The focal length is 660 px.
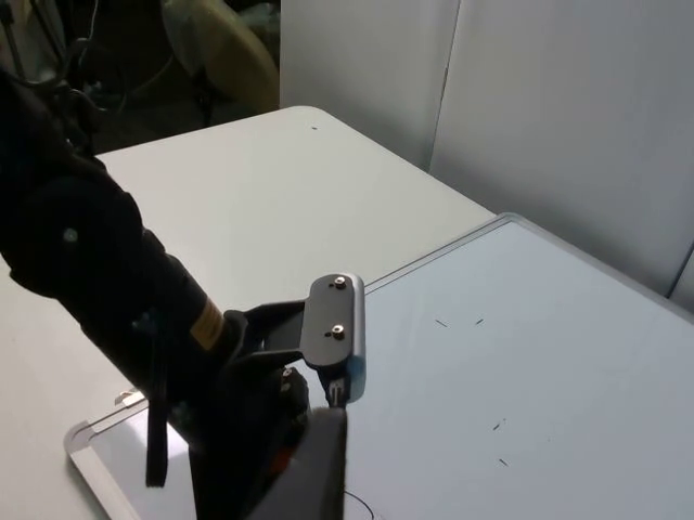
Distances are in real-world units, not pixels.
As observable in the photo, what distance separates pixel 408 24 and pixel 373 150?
7.20 inches

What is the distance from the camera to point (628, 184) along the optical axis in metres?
0.772

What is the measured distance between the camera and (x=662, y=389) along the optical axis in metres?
0.639

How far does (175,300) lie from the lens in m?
0.298

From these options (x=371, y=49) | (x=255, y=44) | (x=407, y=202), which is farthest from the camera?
(x=255, y=44)

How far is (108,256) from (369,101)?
871 mm

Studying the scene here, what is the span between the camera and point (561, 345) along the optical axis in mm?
676

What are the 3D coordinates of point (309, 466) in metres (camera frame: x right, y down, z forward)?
(-0.005, 0.026, 0.092)

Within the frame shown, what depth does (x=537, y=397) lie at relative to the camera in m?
0.616

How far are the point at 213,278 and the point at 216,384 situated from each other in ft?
1.344

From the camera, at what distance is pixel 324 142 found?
1006mm

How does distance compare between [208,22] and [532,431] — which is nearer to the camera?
[532,431]

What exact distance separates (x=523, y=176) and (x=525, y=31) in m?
0.182

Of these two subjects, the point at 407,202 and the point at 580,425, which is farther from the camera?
the point at 407,202

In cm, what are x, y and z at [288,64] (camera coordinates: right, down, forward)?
(-10.4, -39.4, 121.8)

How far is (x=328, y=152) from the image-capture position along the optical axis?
0.981 metres

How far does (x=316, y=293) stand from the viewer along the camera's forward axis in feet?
1.174

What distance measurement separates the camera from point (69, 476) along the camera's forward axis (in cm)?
51.4

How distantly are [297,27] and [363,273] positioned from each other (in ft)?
1.971

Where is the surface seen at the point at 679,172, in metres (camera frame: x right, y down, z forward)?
(0.359, -0.114, 0.718)

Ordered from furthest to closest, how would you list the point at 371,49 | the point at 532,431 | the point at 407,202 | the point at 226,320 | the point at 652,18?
the point at 371,49 → the point at 407,202 → the point at 652,18 → the point at 532,431 → the point at 226,320

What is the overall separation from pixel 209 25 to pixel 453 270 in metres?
1.582

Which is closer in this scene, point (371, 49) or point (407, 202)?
point (407, 202)
